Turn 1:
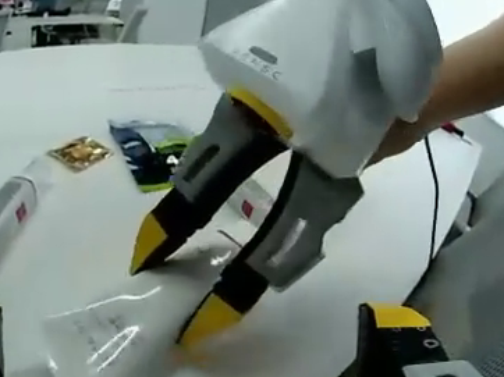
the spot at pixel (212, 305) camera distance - 14.8 centimeters.
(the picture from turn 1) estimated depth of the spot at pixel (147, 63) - 75.6 centimeters.
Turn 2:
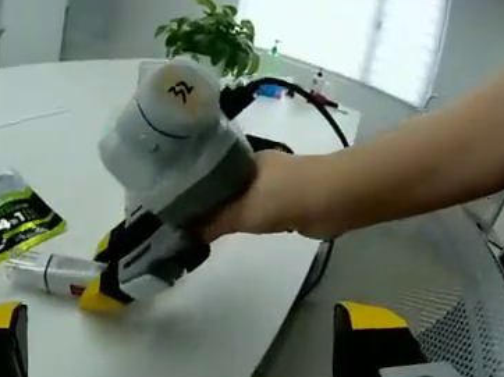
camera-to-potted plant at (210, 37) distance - 91.0 centimeters.
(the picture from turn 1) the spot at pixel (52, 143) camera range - 31.1 centimeters.
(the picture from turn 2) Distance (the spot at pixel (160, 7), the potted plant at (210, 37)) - 217.9 centimeters.
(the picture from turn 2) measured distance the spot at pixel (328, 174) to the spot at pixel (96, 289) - 17.6 centimeters.
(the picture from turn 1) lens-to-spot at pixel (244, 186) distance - 29.4 centimeters.
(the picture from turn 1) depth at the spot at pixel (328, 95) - 8.1 centimeters.
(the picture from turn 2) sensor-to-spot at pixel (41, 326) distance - 17.3 centimeters.
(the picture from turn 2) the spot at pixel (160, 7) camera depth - 248.6 centimeters.
